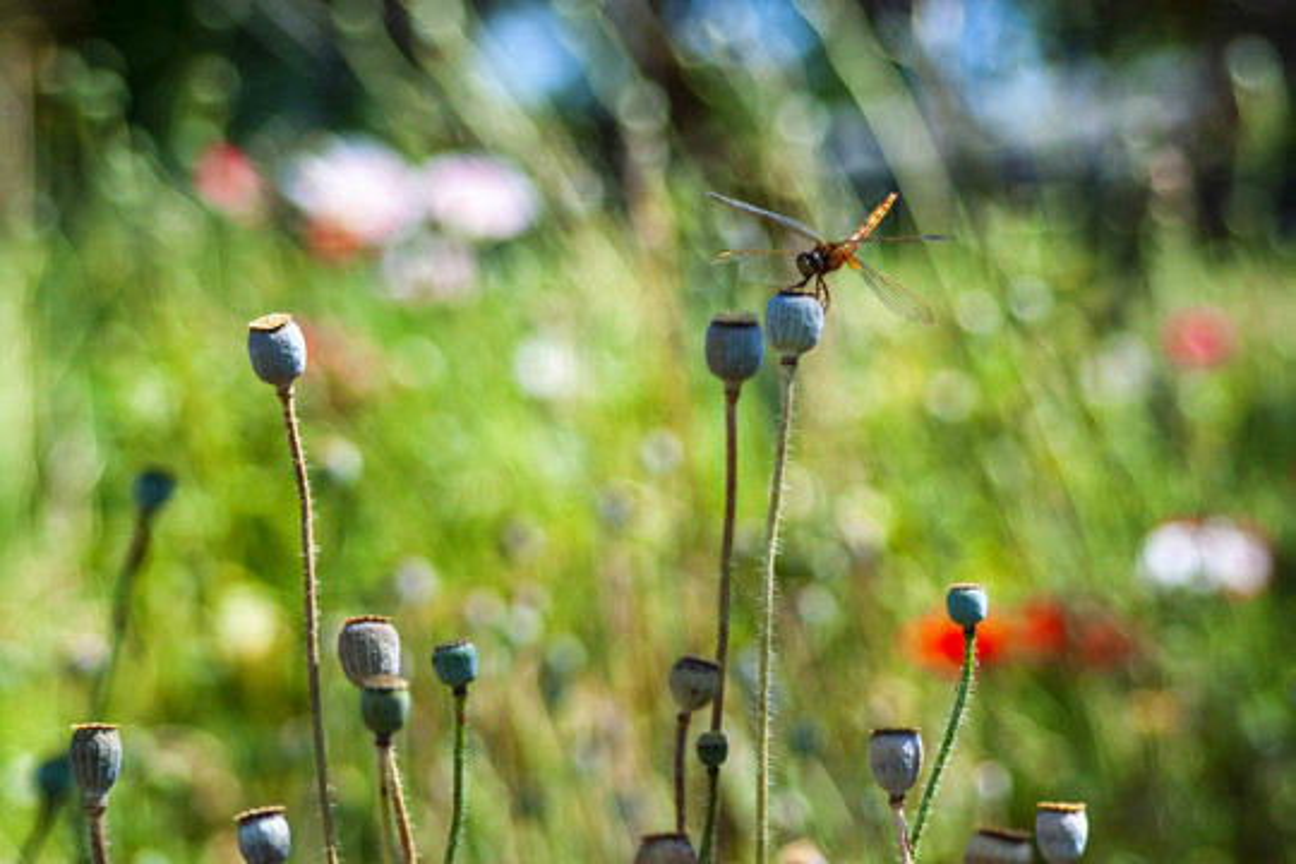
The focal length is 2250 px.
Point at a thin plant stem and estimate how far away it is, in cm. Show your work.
Position in the image: (949, 733)
Opposite edges: (915, 860), (975, 630)
Size in pixels = √((975 - 915)² + (860 - 630)²) = 238 px
Physical size ≈ 5.2 cm
Depth = focal length × physical size / size in pixels = 2250 × 5.2 / 238 = 49.2 cm
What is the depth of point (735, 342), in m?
0.51
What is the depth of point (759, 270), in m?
0.63
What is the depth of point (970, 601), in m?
0.50
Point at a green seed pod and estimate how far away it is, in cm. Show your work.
Position in the image: (94, 757)
Opposite edges: (94, 723), (97, 798)
Size in pixels = √((97 - 94)² + (798 - 723)²) = 75 px
Physical size ≈ 1.6 cm
Depth = focal length × physical size / size in pixels = 2250 × 1.6 / 75 = 48.0 cm
